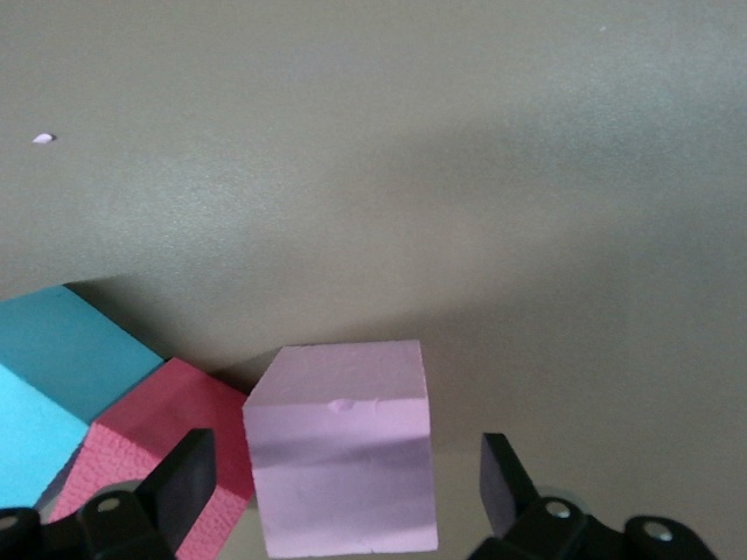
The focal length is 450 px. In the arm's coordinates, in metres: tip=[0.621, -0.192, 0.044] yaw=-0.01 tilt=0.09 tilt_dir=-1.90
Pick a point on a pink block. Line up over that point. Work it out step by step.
Pink block: at (339, 420)
Going straight down, the gripper lands at: (348, 456)
Error right in the picture ≈ -0.001 m
Error up in the picture ≈ 0.019 m
Picture right, in the arm's axes = (cos(yaw), sin(yaw)) = (cos(-0.01), sin(-0.01)) = (1.000, -0.010)
Picture up, in the arm's axes = (-sin(yaw), cos(yaw)) = (0.010, 1.000)
Move = error right × picture right + error up × picture up = -0.001 × (1.000, -0.010) + 0.019 × (0.010, 1.000) = (-0.001, 0.019) m
New position = tip + move = (0.621, -0.192) + (-0.001, 0.019) = (0.620, -0.173) m
Distance to move = √((-0.001)² + 0.019²) = 0.019 m
Lined up to begin with (within 0.02 m)? 0.019 < 0.02, so yes
